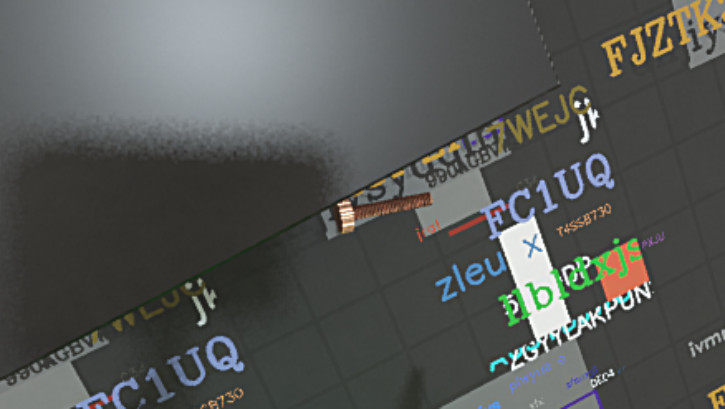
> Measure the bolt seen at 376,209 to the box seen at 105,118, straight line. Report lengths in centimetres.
11 centimeters
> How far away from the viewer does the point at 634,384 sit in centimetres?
24 centimeters
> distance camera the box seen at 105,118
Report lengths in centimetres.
10 centimeters
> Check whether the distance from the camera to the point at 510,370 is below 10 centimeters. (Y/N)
N
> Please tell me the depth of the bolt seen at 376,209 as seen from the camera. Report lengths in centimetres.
19 centimeters
